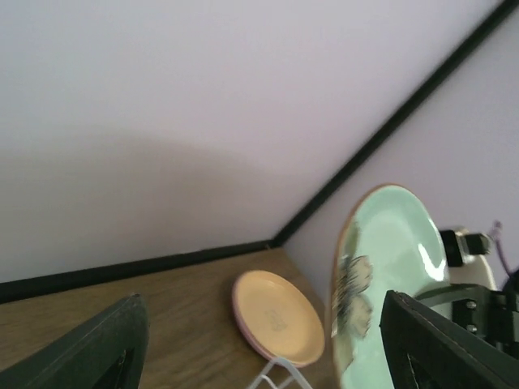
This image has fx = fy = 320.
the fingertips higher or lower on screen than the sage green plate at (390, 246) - lower
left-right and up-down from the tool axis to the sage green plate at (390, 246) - 10.7 cm to the right, 7.9 cm down
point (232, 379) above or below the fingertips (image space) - below
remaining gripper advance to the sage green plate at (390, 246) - 15.3 cm
